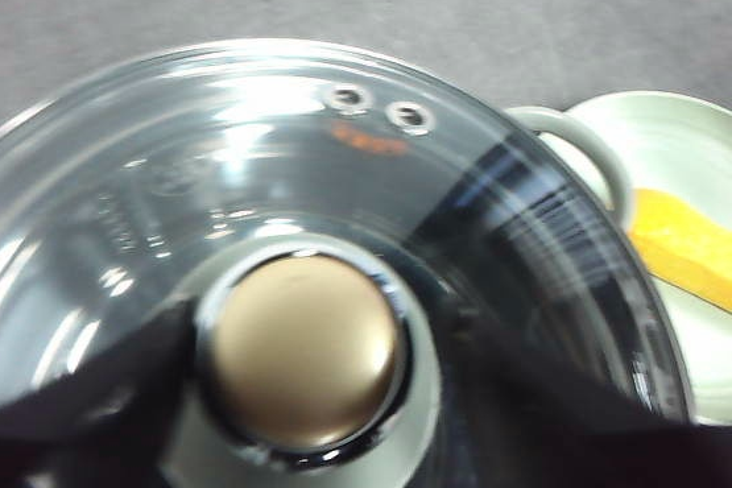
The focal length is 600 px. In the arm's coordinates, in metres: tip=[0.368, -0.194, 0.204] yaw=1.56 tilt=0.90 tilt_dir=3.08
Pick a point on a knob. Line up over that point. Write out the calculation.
Knob: at (304, 352)
Going straight down, the gripper lands at: (319, 314)
Gap right in the image ~ -0.003 m
Gap up in the image ~ -0.009 m
Image right, in the arm's axes = (cos(yaw), sin(yaw)) = (cos(1.56), sin(1.56)) = (0.011, 1.000)
Image up, in the arm's axes = (-sin(yaw), cos(yaw)) = (-1.000, 0.011)
Move = gap right * image right + gap up * image up = -0.003 * (0.011, 1.000) + (-0.009) * (-1.000, 0.011) = (0.009, -0.003) m
Target = tip + move = (0.368, -0.194) + (0.009, -0.003) = (0.377, -0.197) m
Distance to move = sqrt(0.009**2 + (-0.003)**2) = 0.009 m
Already lined up (within 0.02 m)? 0.009 < 0.02, so yes
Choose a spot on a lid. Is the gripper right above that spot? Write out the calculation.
Lid: at (219, 140)
Going straight down, the gripper lands at: (319, 314)
Gap right in the image ~ -0.033 m
Gap up in the image ~ 0.084 m
Image right, in the arm's axes = (cos(yaw), sin(yaw)) = (cos(1.56), sin(1.56)) = (0.011, 1.000)
Image up, in the arm's axes = (-sin(yaw), cos(yaw)) = (-1.000, 0.011)
Move = gap right * image right + gap up * image up = -0.033 * (0.011, 1.000) + 0.084 * (-1.000, 0.011) = (-0.084, -0.032) m
Target = tip + move = (0.368, -0.194) + (-0.084, -0.032) = (0.284, -0.226) m
Distance to move = sqrt((-0.084)**2 + (-0.032)**2) = 0.090 m
Lined up (within 0.02 m)? 0.090 >= 0.02, so no
